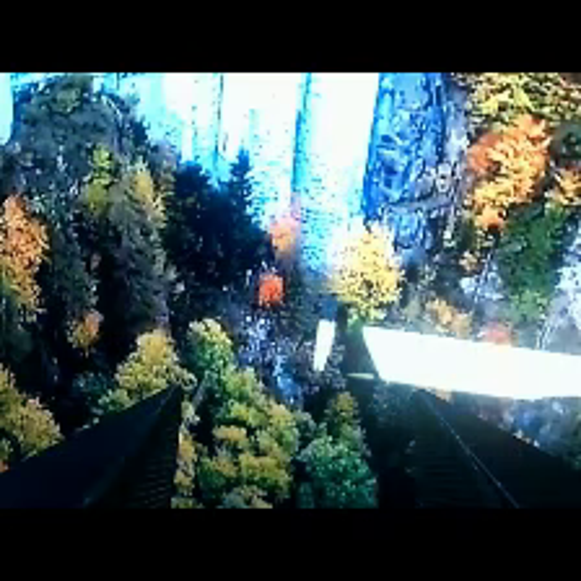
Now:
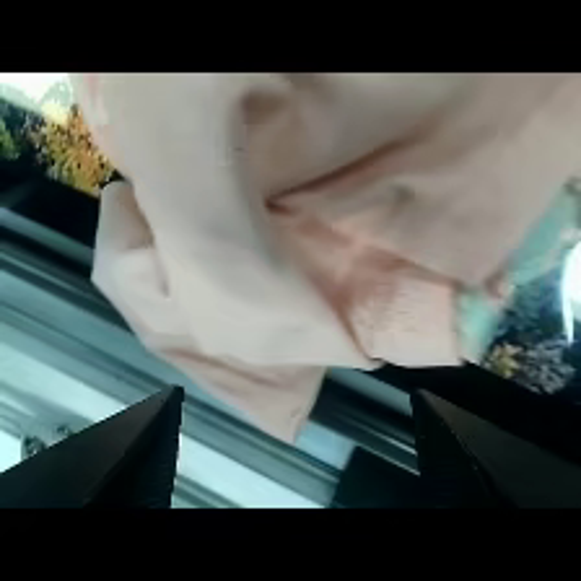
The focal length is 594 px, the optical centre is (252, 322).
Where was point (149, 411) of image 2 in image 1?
on the gripper
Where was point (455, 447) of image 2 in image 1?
on the gripper
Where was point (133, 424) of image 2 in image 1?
on the gripper
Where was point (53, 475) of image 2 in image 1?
on the gripper
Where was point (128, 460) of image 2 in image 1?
on the gripper
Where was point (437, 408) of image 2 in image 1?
on the gripper
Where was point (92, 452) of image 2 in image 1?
on the gripper
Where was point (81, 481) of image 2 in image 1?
on the gripper
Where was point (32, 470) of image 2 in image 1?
on the gripper
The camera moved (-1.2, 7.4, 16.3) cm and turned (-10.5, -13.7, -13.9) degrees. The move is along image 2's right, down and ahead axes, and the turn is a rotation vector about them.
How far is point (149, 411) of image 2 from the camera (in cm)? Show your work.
Match in image 1: it moves with the camera, so can't triangulate
Depth ≈ 15.2 cm
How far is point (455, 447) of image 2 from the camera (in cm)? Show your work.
Match in image 1: it moves with the camera, so can't triangulate
Depth ≈ 15.1 cm
